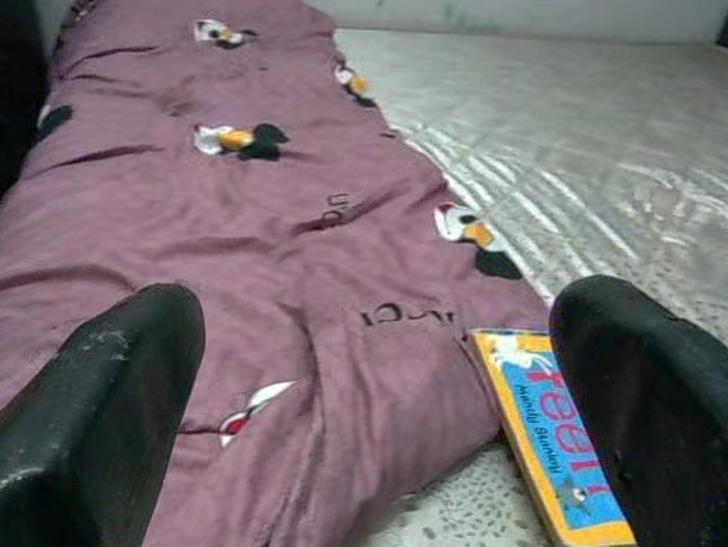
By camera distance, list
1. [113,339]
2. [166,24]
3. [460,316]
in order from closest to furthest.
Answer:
[113,339] < [460,316] < [166,24]

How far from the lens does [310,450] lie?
271mm

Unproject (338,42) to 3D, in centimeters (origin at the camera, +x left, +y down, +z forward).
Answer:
(5.6, -50.0, 123.5)

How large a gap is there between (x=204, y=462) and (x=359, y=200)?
14.17 inches

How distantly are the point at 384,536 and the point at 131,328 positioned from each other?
0.286 m

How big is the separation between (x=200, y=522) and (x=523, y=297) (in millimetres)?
351

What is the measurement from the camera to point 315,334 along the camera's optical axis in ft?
1.116

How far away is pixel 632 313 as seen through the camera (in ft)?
0.275

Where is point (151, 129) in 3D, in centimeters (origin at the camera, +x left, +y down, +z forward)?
(27.0, -18.3, 71.5)

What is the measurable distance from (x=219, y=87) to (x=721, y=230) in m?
0.702

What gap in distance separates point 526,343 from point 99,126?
0.588 m

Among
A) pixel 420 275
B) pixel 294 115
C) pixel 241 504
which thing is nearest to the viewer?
pixel 241 504

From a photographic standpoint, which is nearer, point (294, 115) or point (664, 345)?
point (664, 345)

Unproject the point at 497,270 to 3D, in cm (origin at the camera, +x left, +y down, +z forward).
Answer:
(-12.5, -0.3, 53.9)

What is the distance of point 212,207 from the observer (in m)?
0.577

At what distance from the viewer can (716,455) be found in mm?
63

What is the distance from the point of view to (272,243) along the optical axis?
51.4cm

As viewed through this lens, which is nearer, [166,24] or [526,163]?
[526,163]

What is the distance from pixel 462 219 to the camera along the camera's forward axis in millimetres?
604

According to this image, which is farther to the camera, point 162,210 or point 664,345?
point 162,210

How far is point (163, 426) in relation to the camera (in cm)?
8.5

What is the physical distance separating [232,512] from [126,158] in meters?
0.514

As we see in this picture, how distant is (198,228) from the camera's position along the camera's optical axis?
54.1cm
